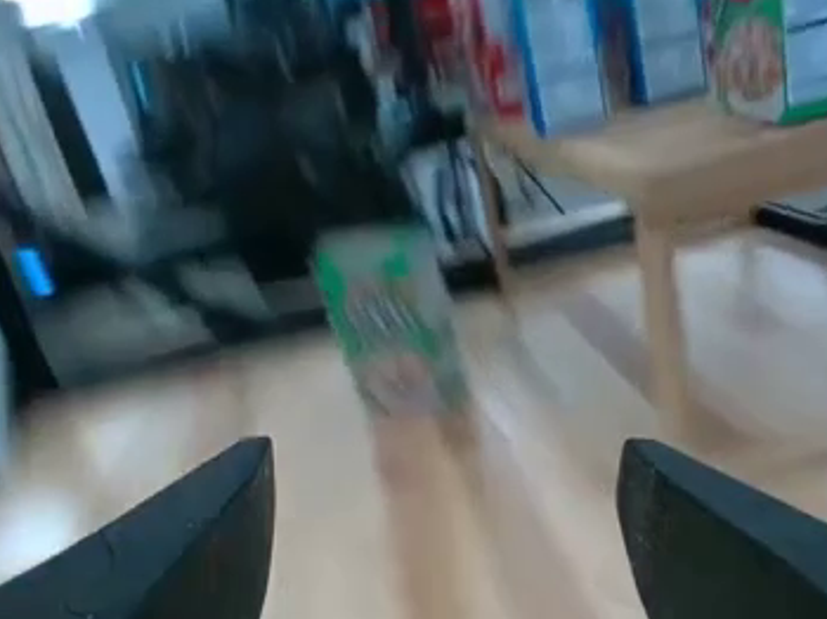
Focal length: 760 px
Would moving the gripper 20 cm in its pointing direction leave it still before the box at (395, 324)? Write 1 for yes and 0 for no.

1

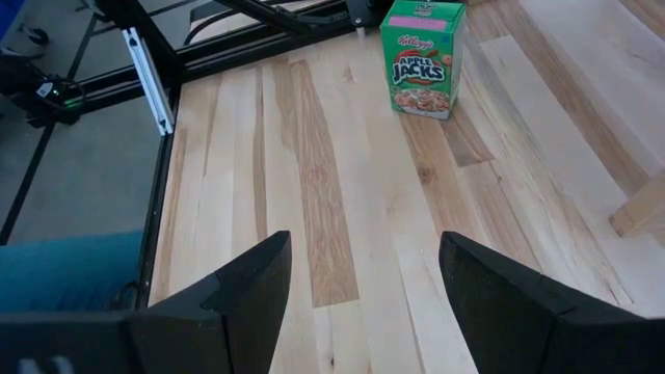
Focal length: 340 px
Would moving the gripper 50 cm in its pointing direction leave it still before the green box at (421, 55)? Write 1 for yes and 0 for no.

0

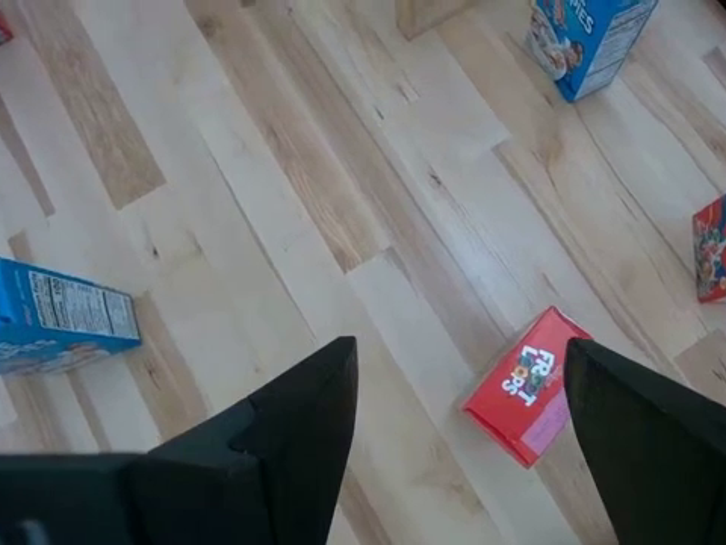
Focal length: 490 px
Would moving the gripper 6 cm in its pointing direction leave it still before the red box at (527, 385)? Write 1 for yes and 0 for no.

1

